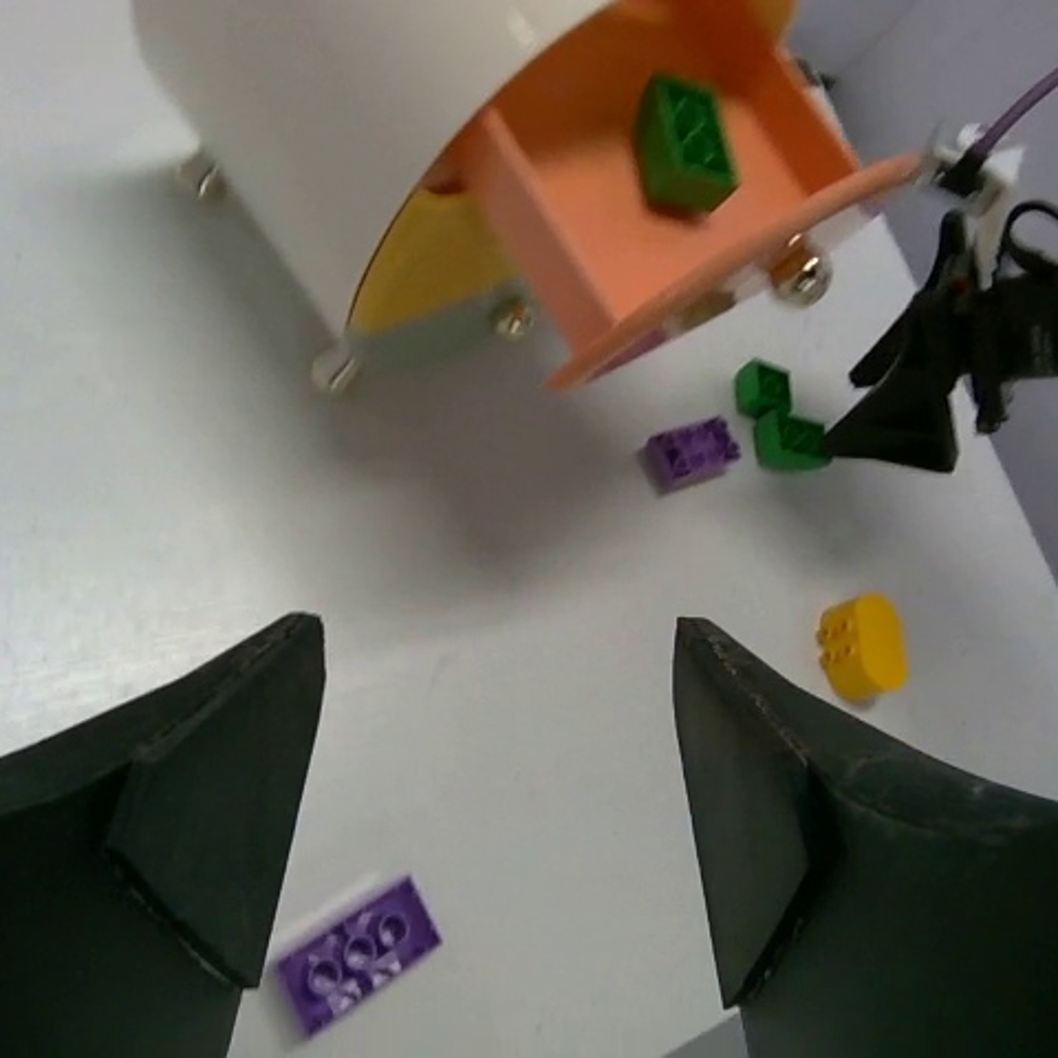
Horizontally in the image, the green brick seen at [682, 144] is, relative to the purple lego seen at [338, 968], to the right.
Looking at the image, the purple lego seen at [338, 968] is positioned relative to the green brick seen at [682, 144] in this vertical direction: down.
